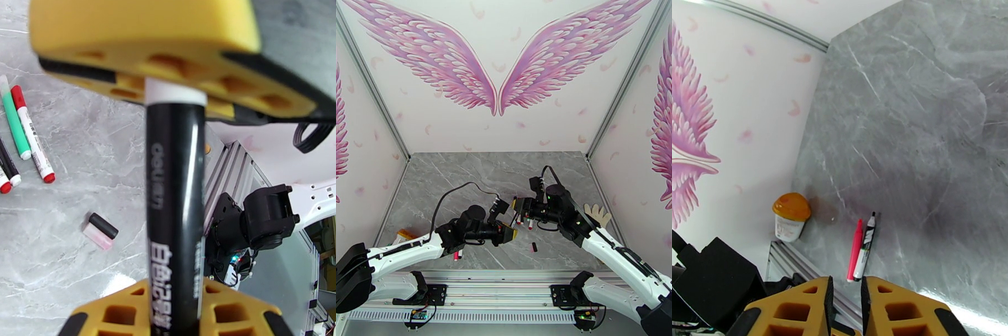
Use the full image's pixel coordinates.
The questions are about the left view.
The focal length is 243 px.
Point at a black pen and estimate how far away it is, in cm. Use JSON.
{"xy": [175, 204], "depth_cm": 5.2}
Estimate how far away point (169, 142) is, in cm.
5.1
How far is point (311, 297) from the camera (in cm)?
58.5
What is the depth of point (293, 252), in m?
0.604
